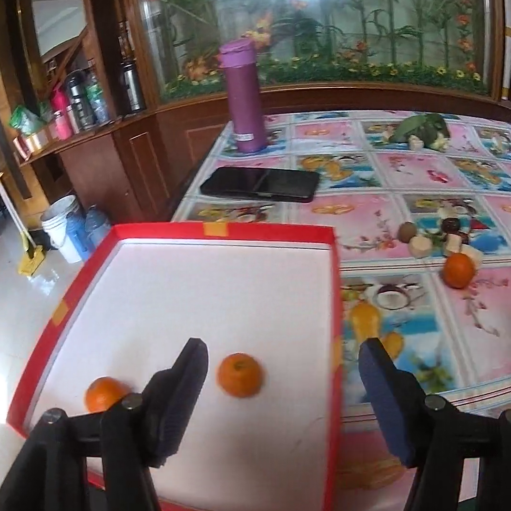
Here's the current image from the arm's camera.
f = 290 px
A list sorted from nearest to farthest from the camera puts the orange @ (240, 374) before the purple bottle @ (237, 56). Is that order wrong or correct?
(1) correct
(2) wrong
1
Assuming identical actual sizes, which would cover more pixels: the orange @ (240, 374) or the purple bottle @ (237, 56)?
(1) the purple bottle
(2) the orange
2
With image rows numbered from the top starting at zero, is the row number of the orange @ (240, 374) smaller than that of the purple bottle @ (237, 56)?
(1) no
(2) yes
1
